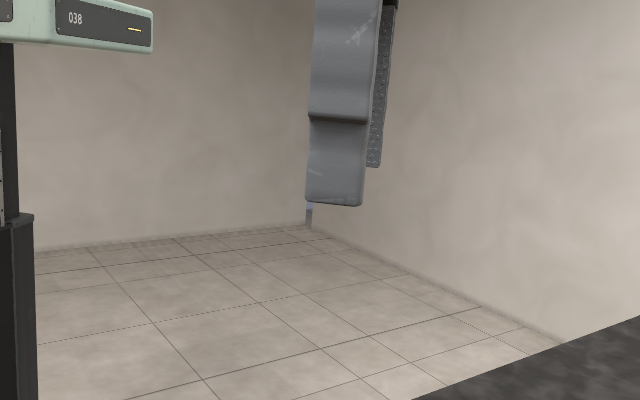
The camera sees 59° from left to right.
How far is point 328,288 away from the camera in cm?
345.1

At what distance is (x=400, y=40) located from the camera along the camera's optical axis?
377.7cm

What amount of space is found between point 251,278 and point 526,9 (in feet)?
7.223

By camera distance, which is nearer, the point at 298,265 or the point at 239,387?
the point at 239,387

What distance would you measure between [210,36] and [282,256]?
5.411ft

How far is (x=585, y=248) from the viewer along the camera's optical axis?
110.70 inches

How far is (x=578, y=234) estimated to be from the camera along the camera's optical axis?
111.70 inches

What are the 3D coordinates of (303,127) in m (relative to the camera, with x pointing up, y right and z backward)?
(0.598, -0.136, -4.654)

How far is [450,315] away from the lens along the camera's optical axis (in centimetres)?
319.3

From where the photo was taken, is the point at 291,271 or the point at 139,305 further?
the point at 291,271

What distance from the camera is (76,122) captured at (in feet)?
11.918

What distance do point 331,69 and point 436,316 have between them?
3092mm

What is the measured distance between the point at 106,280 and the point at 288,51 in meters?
2.219

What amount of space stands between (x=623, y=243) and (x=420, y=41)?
1750 mm

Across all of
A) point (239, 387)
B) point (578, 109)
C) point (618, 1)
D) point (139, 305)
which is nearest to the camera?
point (239, 387)

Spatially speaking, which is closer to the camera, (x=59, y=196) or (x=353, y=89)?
(x=353, y=89)

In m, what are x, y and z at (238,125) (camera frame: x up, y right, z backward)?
(0.569, -0.622, -4.306)

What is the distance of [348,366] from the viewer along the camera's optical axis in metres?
2.535

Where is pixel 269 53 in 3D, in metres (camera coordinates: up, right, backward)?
(1.123, -0.387, -4.324)

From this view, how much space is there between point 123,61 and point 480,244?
2.564 metres

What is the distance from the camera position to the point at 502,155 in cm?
317.6

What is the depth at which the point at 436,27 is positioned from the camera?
3.514 meters

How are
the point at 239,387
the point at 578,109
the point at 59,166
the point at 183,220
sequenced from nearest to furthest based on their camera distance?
the point at 239,387 → the point at 578,109 → the point at 59,166 → the point at 183,220
